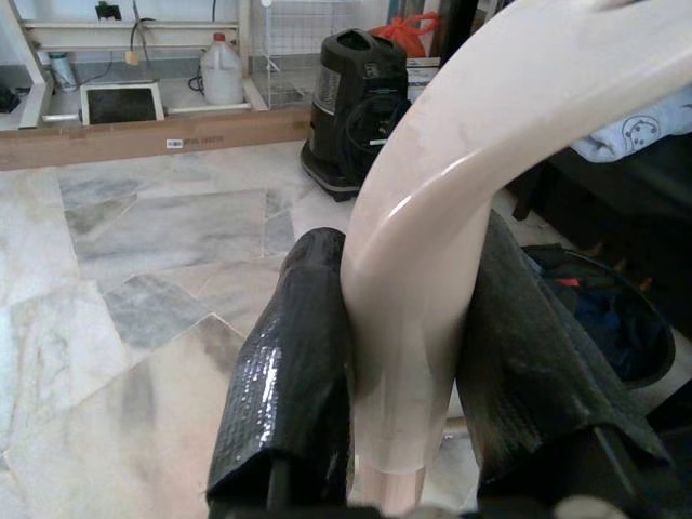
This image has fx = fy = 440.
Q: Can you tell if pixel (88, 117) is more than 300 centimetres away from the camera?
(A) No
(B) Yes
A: A
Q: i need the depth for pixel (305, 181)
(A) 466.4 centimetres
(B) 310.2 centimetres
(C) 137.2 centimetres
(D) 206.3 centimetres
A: C
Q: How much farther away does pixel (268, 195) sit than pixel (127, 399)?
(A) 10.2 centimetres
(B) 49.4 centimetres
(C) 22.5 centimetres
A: B
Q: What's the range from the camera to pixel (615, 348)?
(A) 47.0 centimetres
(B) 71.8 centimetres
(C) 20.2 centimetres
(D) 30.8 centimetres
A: B
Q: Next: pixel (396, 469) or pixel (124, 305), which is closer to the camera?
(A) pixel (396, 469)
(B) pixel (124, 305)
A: A
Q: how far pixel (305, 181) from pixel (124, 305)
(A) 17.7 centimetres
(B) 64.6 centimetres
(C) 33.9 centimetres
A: B
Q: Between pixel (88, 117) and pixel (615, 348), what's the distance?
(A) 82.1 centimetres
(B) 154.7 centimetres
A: B
